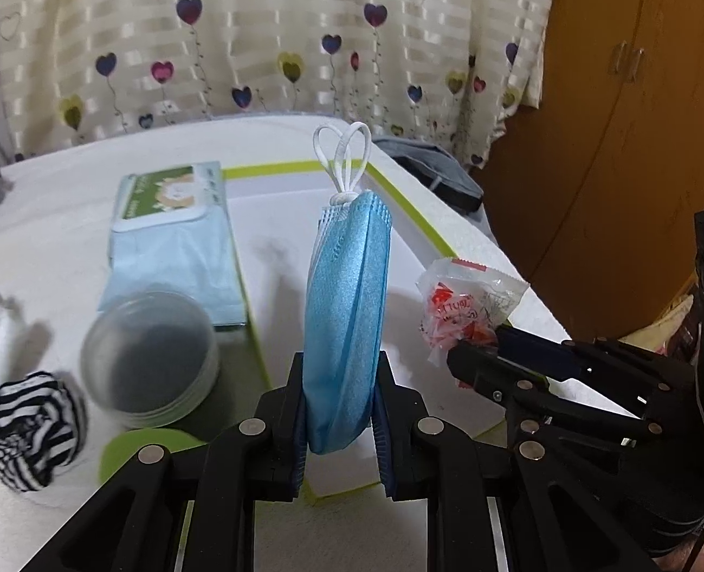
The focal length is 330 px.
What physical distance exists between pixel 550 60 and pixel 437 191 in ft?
1.95

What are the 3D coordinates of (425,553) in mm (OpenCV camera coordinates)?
(40, 138, 128)

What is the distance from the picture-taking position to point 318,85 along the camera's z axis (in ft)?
2.14

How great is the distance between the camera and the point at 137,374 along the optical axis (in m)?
0.12

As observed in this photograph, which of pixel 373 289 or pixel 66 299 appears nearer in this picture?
pixel 373 289

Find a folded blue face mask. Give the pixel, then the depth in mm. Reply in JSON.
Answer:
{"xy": [347, 320], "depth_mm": 96}

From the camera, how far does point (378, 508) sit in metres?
0.14

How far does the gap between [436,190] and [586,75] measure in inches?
22.78

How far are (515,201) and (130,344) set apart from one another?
1.07 m

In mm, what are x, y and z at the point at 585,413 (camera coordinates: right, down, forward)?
(86, 47, 94)

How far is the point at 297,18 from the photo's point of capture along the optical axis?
51.9 cm

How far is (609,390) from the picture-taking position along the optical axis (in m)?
0.13

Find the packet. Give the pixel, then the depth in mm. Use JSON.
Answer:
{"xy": [463, 309], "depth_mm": 164}

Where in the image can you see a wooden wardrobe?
(636, 123)

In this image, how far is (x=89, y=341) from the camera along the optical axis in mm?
119

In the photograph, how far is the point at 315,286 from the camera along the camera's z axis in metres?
0.10

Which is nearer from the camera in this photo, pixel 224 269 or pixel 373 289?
pixel 373 289

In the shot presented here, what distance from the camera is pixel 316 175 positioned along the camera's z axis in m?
0.32

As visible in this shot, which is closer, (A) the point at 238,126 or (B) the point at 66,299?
(B) the point at 66,299

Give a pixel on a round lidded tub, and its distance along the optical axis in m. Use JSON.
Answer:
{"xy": [150, 362], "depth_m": 0.124}

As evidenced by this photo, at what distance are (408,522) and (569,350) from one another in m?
0.12
